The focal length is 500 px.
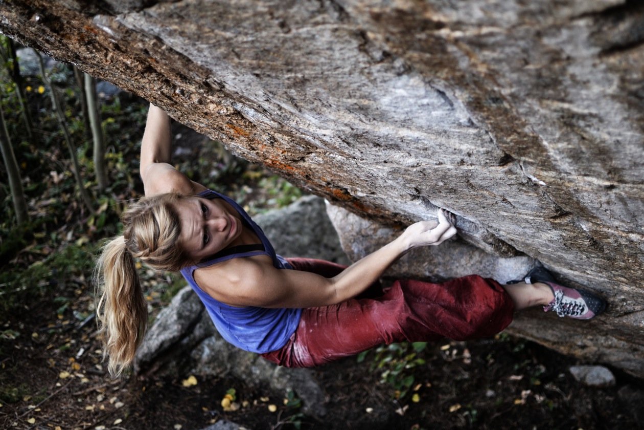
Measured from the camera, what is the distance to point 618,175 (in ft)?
6.86

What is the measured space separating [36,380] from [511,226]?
4.64 metres

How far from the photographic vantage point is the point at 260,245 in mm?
3361

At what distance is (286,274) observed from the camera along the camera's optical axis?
3.20 meters

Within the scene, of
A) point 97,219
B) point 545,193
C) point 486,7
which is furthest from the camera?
point 97,219

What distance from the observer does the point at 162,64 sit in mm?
2559

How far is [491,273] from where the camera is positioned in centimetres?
400

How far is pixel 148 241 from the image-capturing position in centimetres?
296

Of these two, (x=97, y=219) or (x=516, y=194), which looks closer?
(x=516, y=194)

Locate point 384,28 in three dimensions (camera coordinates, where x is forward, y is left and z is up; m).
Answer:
(1.67, -0.21, 0.62)

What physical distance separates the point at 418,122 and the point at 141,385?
4262mm

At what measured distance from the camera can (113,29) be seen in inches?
88.7

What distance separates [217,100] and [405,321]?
1.89 m

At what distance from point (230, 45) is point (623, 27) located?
1.39 m

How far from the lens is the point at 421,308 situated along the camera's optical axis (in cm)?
346

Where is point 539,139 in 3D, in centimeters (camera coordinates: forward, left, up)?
(204, -89, 31)

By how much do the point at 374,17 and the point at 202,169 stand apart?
7.19m

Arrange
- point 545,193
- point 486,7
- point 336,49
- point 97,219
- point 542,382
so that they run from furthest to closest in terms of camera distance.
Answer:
point 97,219 → point 542,382 → point 545,193 → point 336,49 → point 486,7

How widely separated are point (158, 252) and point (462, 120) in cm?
186

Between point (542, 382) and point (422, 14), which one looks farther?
point (542, 382)

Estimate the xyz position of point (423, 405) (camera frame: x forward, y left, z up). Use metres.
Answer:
(5.40, -1.09, -2.05)

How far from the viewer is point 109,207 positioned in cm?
741

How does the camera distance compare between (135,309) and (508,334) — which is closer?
(135,309)
